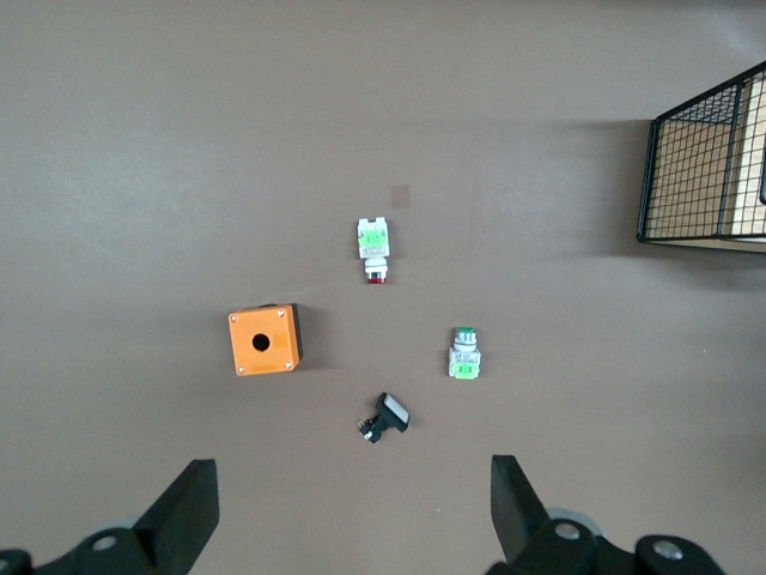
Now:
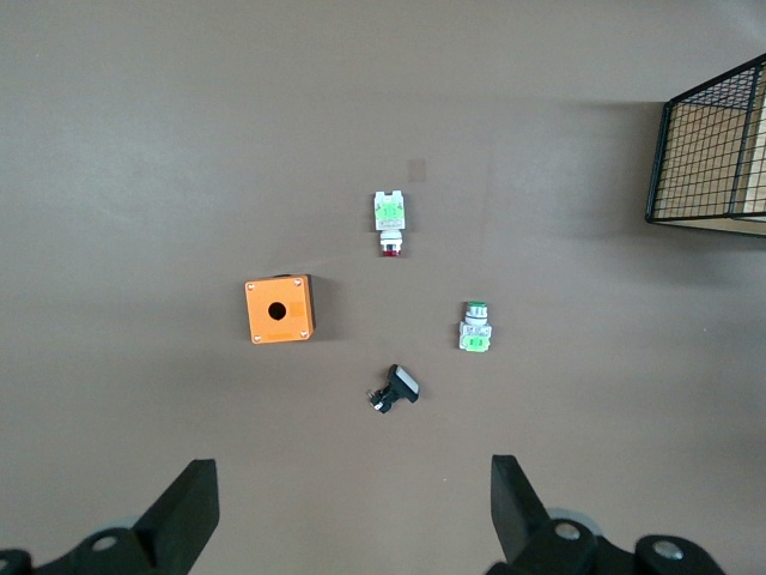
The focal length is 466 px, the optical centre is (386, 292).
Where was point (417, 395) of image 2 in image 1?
[406, 425]
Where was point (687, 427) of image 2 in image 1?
[691, 452]
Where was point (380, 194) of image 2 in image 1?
[363, 222]
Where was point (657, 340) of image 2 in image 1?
[655, 363]
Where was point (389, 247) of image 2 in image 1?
[374, 275]
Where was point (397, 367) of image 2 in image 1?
[386, 395]
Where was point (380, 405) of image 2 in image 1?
[369, 435]
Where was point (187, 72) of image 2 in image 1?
[170, 106]
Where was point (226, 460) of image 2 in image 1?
hidden
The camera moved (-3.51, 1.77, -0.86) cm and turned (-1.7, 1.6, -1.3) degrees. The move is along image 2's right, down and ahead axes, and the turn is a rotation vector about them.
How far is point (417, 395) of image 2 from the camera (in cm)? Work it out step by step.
Match in image 1: (406, 425)
Lens distortion: small
Without the rotation = (406, 425) rotated by (1.7, -1.6, 1.3) degrees = (390, 410)
Parallax in x = 390 - 417 = -27 px
Pixels from centre = 390 - 386 = 4 px
Depth = (focal length * move right - pixels from centre * move ahead) / parallax = (466 * (-3.51) - 4 * (-0.86)) / (-27) = (-1635.66 - (-3.44)) / (-27) = -1632.22 / (-27) = 60.5 cm
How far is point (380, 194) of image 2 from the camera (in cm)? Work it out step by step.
Match in image 1: (363, 222)
Lens distortion: small
Without the rotation = (363, 222) rotated by (1.7, -1.6, 1.3) degrees = (352, 207)
Parallax in x = 352 - 380 = -28 px
Pixels from centre = 352 - 386 = -34 px
Depth = (focal length * move right - pixels from centre * move ahead) / parallax = (466 * (-3.51) - (-34) * (-0.86)) / (-28) = (-1635.66 - 29.24) / (-28) = -1664.9 / (-28) = 59.5 cm
